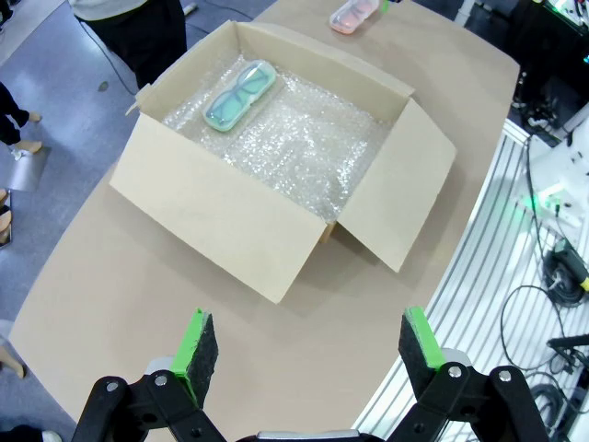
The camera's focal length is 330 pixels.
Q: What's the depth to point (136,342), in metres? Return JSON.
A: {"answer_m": 0.469}
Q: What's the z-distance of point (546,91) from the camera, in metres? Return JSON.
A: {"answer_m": 1.637}
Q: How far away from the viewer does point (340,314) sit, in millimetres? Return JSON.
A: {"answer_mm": 487}
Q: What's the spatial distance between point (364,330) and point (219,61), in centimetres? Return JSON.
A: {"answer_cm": 54.3}
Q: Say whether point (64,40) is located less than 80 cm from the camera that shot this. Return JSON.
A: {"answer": false}
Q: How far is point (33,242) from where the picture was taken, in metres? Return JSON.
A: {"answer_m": 1.392}
